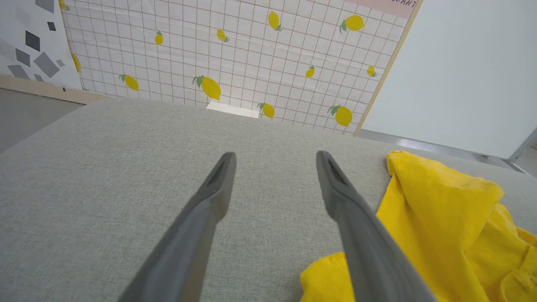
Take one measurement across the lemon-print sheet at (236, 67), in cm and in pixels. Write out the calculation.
Physical size ≈ 122.9 cm
Edges: (80, 67), (385, 67)
Size in the image = 385 - 80 = 305 px
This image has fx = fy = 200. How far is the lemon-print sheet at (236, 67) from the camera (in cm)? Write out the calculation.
Depth = focal length · physical size / size in the image = 200 · 122.9 / 305 = 80.6 cm
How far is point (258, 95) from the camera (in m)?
0.856
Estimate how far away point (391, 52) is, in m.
0.750
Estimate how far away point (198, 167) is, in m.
0.239
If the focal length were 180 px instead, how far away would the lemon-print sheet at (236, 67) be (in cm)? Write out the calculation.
Depth = focal length · physical size / size in the image = 180 · 122.9 / 305 = 72.5 cm
